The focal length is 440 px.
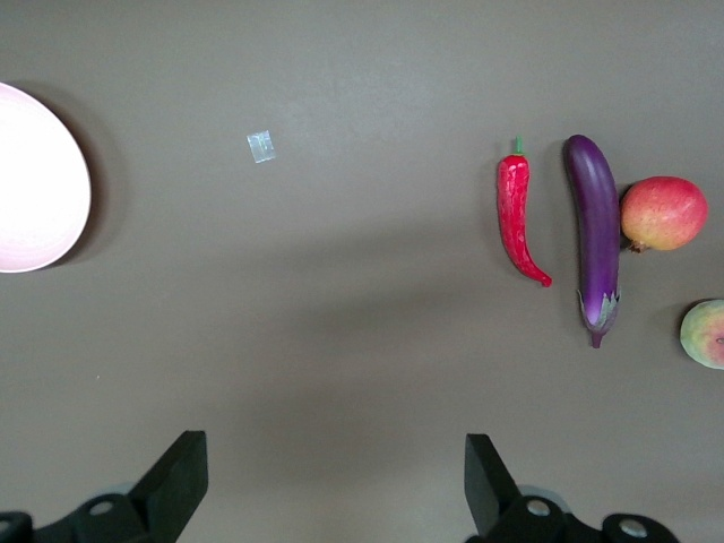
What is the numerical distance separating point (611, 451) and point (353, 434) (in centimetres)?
34.5

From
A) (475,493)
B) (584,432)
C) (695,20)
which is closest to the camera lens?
(475,493)

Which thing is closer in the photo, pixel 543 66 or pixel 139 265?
pixel 543 66

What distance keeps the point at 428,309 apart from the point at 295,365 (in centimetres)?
17.7

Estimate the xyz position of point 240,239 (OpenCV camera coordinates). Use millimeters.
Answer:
(-143, -43, 502)

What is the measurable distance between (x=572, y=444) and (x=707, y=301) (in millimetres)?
240

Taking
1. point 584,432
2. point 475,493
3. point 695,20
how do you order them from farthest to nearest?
point 584,432 → point 695,20 → point 475,493

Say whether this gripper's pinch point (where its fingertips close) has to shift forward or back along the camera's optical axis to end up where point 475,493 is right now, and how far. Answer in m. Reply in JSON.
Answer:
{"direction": "back", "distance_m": 0.030}

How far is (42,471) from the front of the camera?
0.57m

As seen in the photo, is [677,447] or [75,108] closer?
[75,108]

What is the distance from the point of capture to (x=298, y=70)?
18.07 inches

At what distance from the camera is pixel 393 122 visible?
1.553ft

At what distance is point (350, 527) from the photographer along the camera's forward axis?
1.976 feet

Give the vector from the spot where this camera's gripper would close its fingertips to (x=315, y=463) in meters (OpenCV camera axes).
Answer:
(-0.056, 0.184, 0.411)

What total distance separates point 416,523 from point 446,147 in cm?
49.8

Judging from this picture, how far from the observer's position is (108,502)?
0.342 ft

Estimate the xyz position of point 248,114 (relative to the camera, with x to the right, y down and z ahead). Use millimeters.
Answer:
(-126, -174, 469)

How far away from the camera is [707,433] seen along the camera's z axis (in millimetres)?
575

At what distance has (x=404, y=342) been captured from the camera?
536 millimetres

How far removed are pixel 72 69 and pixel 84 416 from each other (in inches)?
16.18

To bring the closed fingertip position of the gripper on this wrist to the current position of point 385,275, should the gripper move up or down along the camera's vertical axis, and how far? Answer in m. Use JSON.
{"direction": "up", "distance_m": 0.063}

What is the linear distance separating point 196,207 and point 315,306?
17.5 cm

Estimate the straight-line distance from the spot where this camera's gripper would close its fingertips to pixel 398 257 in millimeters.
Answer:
359

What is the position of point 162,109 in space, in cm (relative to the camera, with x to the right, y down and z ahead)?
(-21.7, -17.9, 46.6)

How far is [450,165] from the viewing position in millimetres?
486

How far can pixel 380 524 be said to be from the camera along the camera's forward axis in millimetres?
601

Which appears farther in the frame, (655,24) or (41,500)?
(41,500)
